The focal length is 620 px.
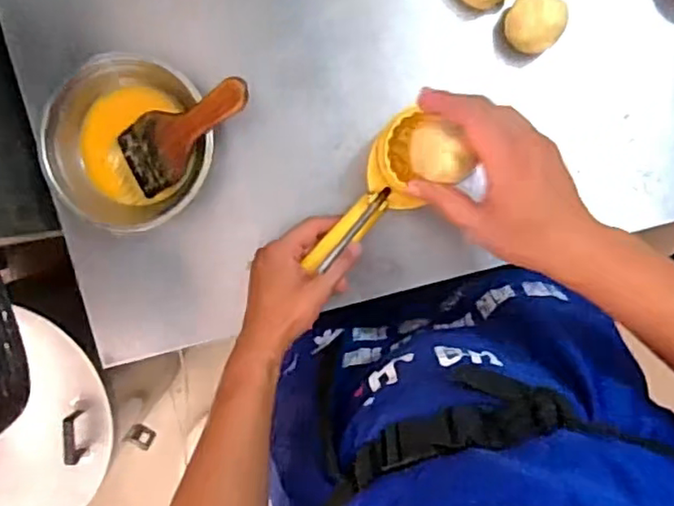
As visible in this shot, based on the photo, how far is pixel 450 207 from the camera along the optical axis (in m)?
0.481

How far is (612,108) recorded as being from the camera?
62.4cm

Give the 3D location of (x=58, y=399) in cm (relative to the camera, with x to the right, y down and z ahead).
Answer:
(-40.4, 21.1, 87.4)

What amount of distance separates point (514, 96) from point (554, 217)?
0.686ft

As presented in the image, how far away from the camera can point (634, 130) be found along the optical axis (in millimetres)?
624

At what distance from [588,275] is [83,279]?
1.575 feet

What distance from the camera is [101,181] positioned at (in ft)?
2.000

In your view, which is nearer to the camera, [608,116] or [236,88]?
[236,88]

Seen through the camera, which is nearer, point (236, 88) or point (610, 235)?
point (610, 235)

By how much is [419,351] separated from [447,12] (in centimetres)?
32.4

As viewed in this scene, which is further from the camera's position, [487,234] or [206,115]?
[206,115]

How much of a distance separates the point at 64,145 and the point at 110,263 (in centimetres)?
13.2

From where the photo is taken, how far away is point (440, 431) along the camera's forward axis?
409 millimetres

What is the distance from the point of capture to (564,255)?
46.0cm

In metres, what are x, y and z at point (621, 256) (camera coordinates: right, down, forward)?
(0.201, 0.003, 0.454)

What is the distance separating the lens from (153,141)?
59.5 cm

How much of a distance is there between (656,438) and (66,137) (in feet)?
1.821

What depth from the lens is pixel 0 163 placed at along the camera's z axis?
2.095ft

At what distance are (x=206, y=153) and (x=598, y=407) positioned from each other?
39.1cm

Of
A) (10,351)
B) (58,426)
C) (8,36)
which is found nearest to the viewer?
(10,351)

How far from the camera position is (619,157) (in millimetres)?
628

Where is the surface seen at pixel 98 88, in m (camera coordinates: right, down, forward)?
(-0.227, -0.157, 0.577)

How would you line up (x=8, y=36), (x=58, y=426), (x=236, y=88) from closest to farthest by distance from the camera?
(x=236, y=88) < (x=8, y=36) < (x=58, y=426)
